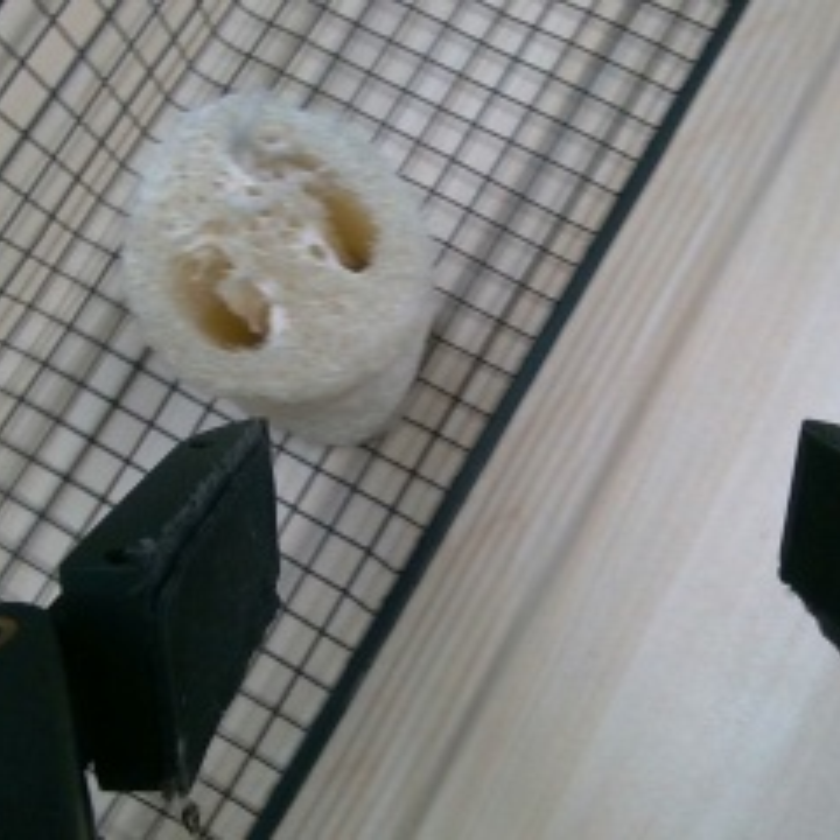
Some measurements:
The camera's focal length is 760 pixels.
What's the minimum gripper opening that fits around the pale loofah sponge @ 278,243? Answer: 62 millimetres
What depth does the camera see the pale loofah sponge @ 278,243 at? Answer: Looks like 152 millimetres.
